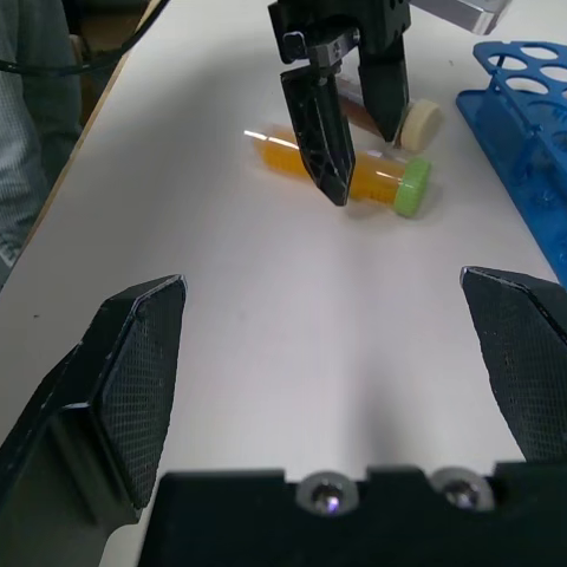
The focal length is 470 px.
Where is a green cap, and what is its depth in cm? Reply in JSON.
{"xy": [411, 191], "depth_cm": 26.6}
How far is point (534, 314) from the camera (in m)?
0.076
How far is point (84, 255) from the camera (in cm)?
24.5
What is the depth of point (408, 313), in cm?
22.9
